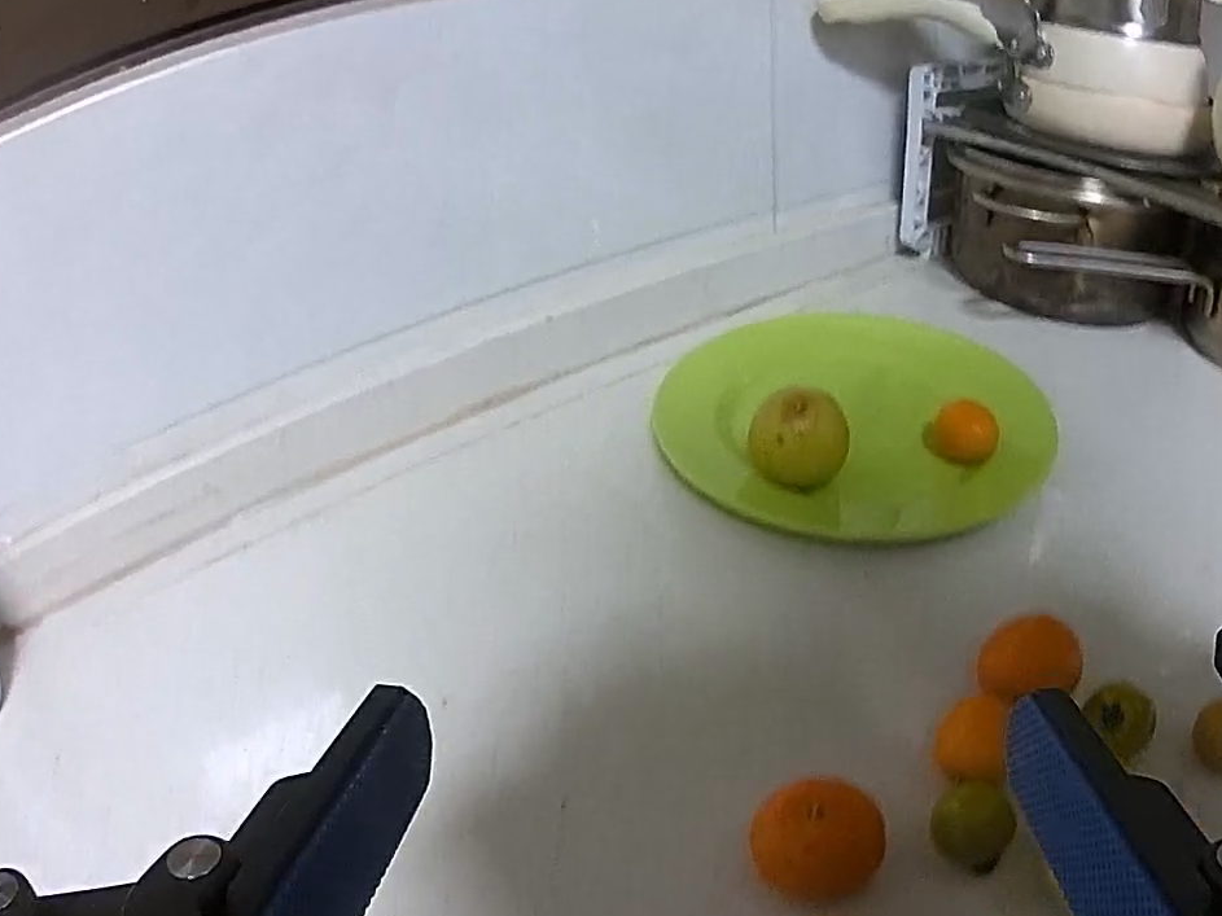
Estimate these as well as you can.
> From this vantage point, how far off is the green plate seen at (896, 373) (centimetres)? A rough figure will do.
48 cm
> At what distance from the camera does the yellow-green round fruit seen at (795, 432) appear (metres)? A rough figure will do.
0.36 m
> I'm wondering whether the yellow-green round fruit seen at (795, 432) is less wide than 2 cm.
no
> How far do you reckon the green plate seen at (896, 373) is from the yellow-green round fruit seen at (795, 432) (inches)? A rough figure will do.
6 in
